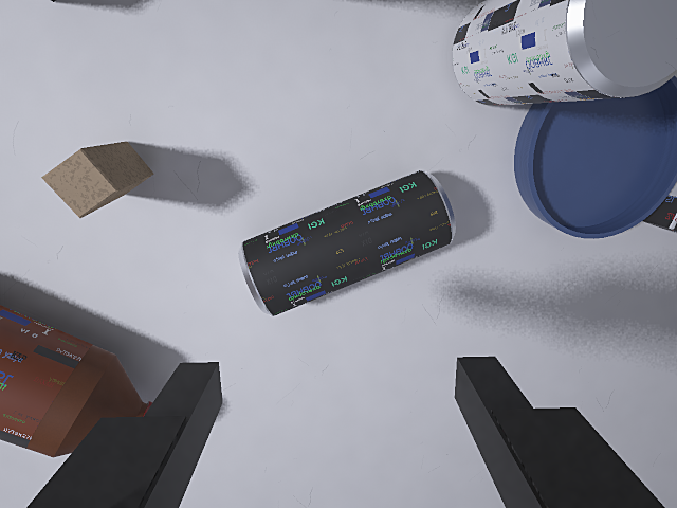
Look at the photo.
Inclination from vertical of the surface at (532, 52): 0°
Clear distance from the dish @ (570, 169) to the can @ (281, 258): 6.7 cm
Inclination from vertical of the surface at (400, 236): 90°
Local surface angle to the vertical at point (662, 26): 90°
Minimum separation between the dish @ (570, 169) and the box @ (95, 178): 24.9 cm
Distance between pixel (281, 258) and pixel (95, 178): 10.5 cm
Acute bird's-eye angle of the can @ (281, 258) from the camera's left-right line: 20°
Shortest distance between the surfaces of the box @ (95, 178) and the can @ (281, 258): 6.8 cm
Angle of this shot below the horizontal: 70°
